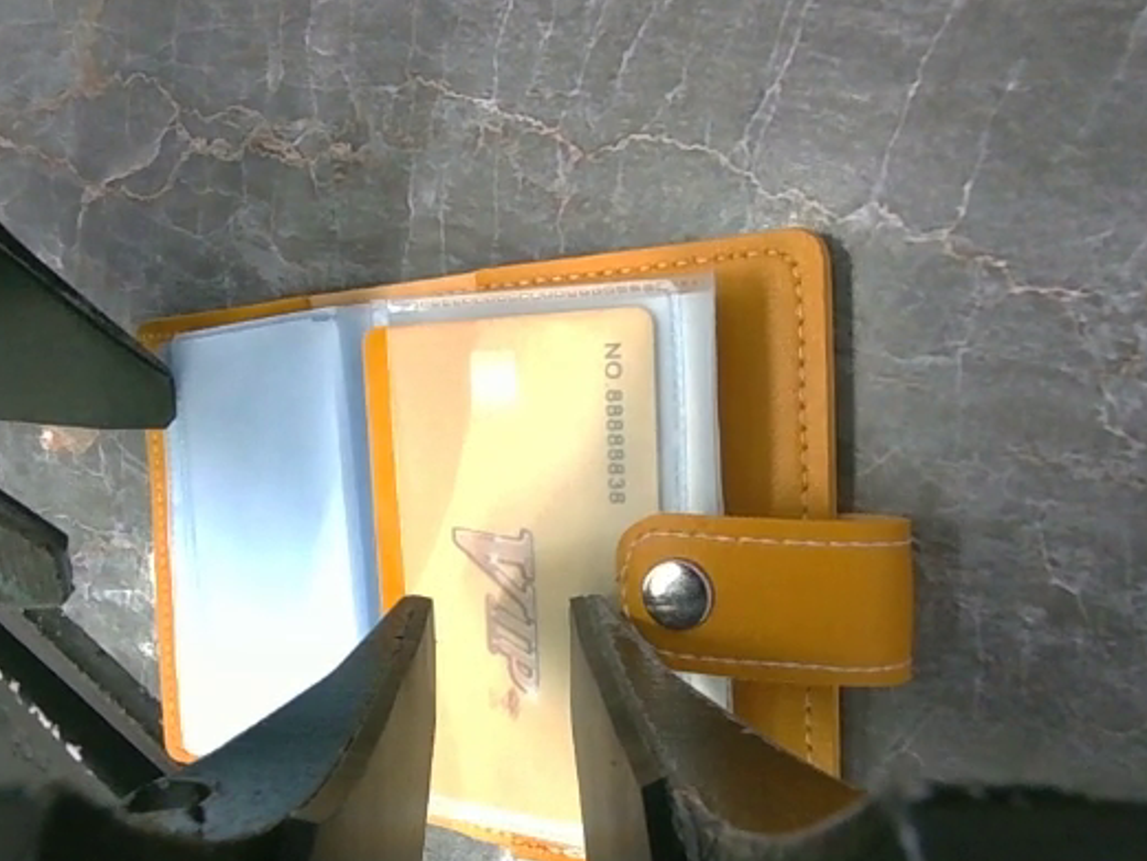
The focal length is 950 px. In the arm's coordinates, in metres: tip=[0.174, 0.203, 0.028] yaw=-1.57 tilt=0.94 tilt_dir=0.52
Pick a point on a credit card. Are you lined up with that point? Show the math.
Credit card: at (516, 478)
Going straight down, the gripper lands at: (531, 605)
Error right in the image ~ -0.002 m
Error up in the image ~ 0.021 m
Image right, in the arm's axes = (cos(yaw), sin(yaw)) = (cos(-1.57), sin(-1.57)) = (0.001, -1.000)
Image up, in the arm's axes = (-sin(yaw), cos(yaw)) = (1.000, 0.001)
Move = error right * image right + error up * image up = -0.002 * (0.001, -1.000) + 0.021 * (1.000, 0.001) = (0.021, 0.002) m
Goal = tip + move = (0.174, 0.203) + (0.021, 0.002) = (0.195, 0.205) m
Length of the move = sqrt(0.021**2 + 0.002**2) = 0.021 m
Lined up (within 0.02 m)? 0.021 >= 0.02, so no
